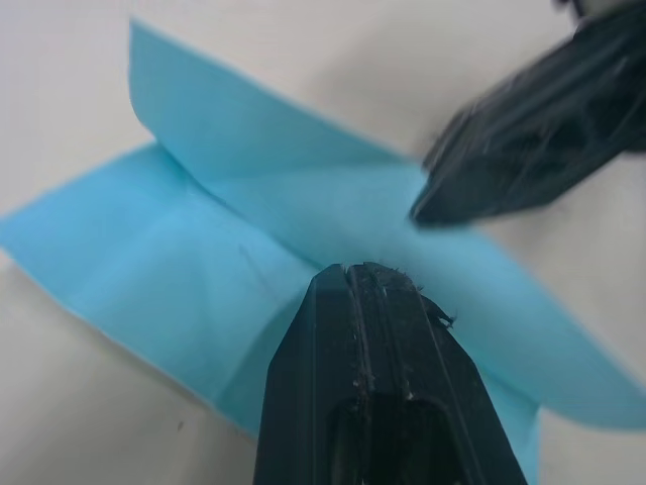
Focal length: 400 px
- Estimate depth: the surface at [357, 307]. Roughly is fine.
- approx. 0.07 meters
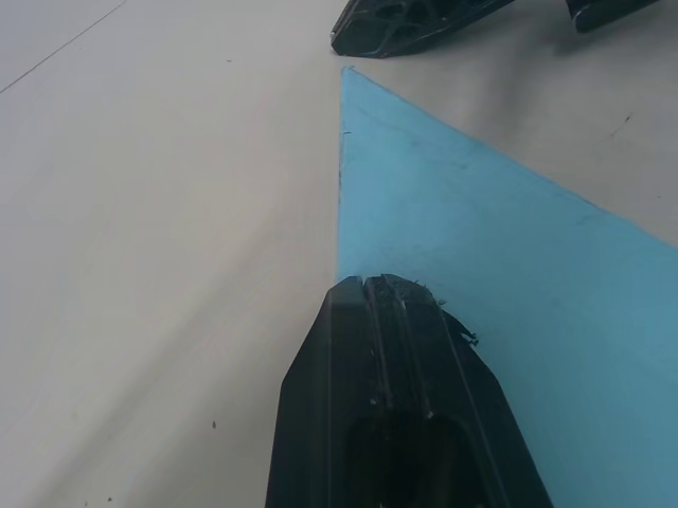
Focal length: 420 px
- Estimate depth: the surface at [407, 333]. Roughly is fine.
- approx. 0.07 meters
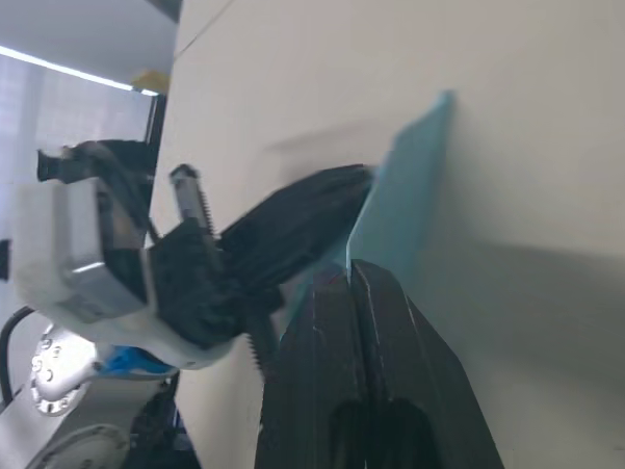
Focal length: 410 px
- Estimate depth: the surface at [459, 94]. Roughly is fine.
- approx. 0.14 meters
